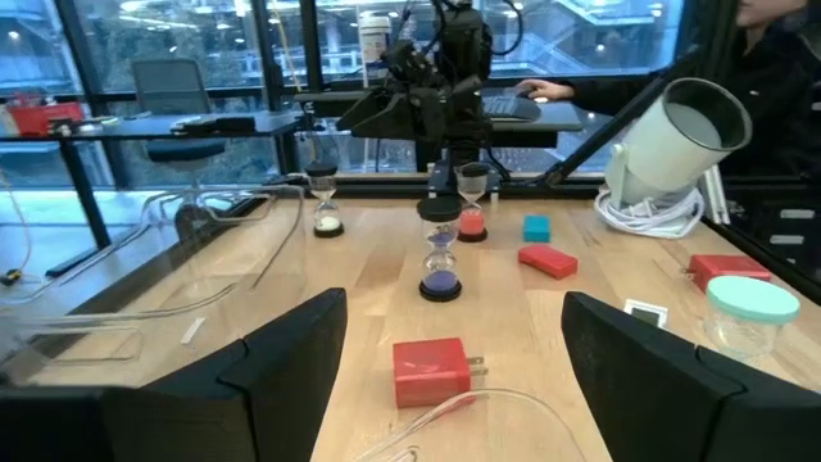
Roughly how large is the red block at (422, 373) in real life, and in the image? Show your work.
Real size ≈ 5.4 cm
Opposite edges: (394, 376), (468, 369)
Size in the image = √((468 − 394)² + (376 − 369)²) = 74 px
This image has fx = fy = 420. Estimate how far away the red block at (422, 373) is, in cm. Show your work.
Depth = focal length × real size / size in the image = 420 × 5.4 / 74 = 30.6 cm
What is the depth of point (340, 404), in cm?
31.0
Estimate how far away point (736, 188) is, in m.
0.686
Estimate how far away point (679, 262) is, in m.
0.492
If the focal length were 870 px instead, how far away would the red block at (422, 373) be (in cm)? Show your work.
Depth = focal length × real size / size in the image = 870 × 5.4 / 74 = 63.5 cm
